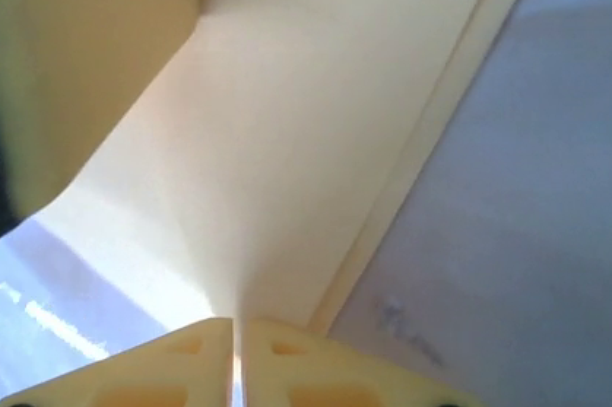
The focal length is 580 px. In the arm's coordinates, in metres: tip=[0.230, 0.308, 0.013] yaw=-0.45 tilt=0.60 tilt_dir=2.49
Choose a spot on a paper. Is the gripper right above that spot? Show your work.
Paper: pixel (352, 34)
Spot straight below the gripper: (257, 325)
Offset right in the picture: about 0.014 m
Offset up in the picture: about 0.051 m
Picture right, in the arm's axes = (cos(yaw), sin(yaw)) = (cos(-0.45), sin(-0.45)) = (0.900, -0.435)
Picture up, in the arm's axes = (-sin(yaw), cos(yaw)) = (0.435, 0.900)
Move = offset right * picture right + offset up * picture up = 0.014 * (0.900, -0.435) + 0.051 * (0.435, 0.900) = (0.035, 0.040) m
Target = tip + move = (0.230, 0.308) + (0.035, 0.040) = (0.265, 0.348) m
Distance to move = sqrt(0.035^2 + 0.040^2) = 0.053 m
Lined up (within 0.02 m)? 0.053 >= 0.02, so no
